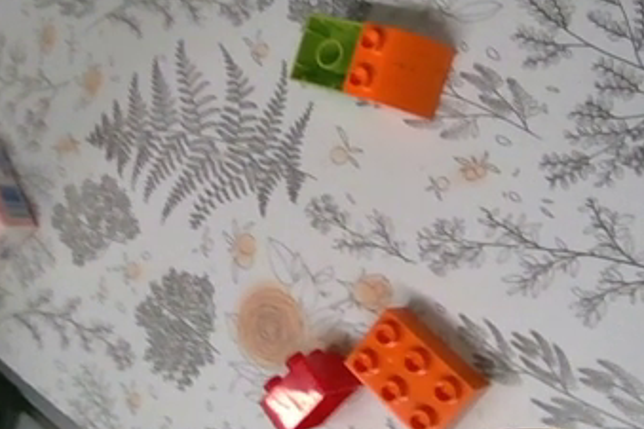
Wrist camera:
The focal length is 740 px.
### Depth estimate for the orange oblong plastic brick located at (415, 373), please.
About 11.5 in.

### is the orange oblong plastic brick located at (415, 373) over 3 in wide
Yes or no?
No.

